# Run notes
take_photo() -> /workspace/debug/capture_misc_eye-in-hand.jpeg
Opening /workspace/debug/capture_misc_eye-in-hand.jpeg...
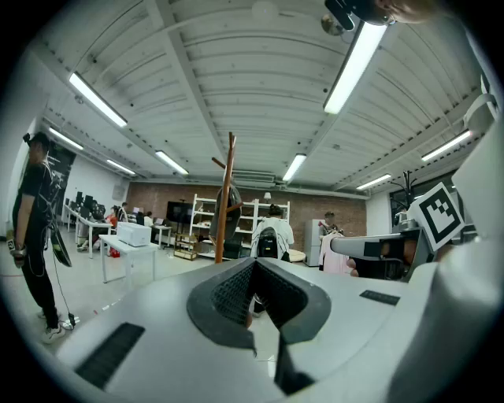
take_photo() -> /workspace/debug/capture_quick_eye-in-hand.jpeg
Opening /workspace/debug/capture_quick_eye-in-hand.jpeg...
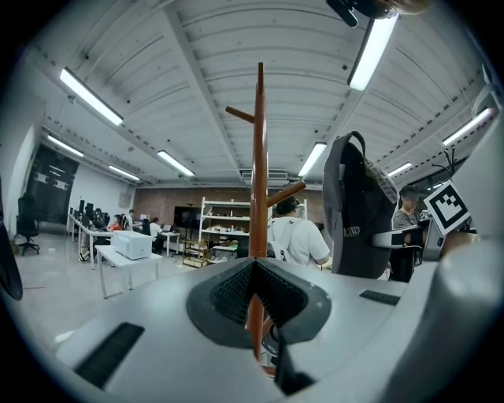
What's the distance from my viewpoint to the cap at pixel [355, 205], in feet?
0.5 feet
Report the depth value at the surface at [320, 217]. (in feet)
11.3 feet
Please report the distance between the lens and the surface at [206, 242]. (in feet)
10.0 feet
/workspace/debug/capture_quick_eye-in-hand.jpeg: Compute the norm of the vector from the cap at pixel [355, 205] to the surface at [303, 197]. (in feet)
12.2 feet
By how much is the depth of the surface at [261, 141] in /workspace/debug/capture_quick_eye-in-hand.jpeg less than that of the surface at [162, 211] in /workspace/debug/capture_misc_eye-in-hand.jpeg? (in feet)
12.0 feet
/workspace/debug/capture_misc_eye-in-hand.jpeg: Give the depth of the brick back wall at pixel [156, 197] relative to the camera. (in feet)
13.2 feet
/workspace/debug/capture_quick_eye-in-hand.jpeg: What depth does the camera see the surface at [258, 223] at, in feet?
0.6 feet
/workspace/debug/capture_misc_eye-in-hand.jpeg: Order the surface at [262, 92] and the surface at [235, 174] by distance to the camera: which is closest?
the surface at [262, 92]
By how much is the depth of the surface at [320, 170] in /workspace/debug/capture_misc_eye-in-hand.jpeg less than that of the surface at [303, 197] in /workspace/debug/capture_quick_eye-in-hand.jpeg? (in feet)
1.6 feet
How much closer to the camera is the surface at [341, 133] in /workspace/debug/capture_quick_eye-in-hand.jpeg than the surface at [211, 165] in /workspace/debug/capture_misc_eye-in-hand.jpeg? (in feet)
5.8 feet
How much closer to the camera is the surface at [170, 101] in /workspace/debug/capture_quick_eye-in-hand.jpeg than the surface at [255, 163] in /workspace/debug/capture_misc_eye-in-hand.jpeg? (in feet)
6.4 feet
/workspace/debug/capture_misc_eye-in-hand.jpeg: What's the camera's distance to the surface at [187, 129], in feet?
6.2 feet
